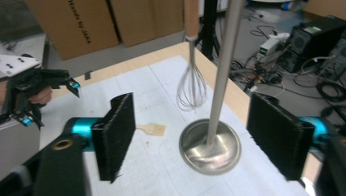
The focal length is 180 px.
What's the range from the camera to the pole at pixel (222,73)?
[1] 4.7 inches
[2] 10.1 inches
[2] 10.1 inches

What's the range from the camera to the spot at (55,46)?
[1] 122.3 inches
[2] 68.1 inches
[2] 68.1 inches

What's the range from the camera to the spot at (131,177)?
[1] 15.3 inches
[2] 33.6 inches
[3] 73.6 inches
[1] 15.3 inches

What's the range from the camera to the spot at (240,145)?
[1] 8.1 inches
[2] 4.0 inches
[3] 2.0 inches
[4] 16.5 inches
[4] 16.5 inches

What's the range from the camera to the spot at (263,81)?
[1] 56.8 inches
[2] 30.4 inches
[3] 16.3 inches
[1] 56.8 inches

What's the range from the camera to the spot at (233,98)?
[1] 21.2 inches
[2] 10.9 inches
[1] 21.2 inches

